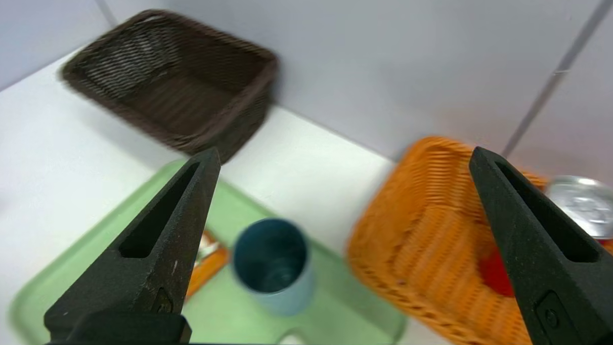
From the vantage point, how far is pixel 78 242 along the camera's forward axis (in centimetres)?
42.7

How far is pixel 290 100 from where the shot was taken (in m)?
0.526

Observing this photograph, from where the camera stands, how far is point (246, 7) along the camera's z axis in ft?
1.428

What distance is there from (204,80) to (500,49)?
1.542 ft

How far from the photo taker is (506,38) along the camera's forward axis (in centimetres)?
26.8

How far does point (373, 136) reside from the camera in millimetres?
461

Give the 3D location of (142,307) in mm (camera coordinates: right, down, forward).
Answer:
(-33, 27, 66)

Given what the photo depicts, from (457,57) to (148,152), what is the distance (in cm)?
44.7

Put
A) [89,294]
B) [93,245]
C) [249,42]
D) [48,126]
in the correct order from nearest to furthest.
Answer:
[89,294]
[93,245]
[249,42]
[48,126]

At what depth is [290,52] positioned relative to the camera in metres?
0.445

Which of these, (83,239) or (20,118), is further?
(20,118)

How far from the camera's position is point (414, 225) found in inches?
15.69

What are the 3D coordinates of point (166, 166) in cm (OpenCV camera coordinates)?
(-21.0, -0.9, 49.6)

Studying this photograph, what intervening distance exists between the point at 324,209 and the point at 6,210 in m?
0.444

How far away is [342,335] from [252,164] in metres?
0.262

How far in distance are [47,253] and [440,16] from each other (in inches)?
20.80

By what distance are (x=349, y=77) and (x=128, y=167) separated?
1.153 feet

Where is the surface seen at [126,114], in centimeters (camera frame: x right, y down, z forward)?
(-22.9, -7.4, 42.1)

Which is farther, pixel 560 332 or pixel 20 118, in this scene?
pixel 20 118

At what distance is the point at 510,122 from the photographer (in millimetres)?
317

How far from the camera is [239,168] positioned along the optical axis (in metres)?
0.483

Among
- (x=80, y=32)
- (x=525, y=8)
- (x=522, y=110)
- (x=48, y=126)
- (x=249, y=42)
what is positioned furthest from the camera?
(x=80, y=32)

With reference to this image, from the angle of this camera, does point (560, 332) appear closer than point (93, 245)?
Yes
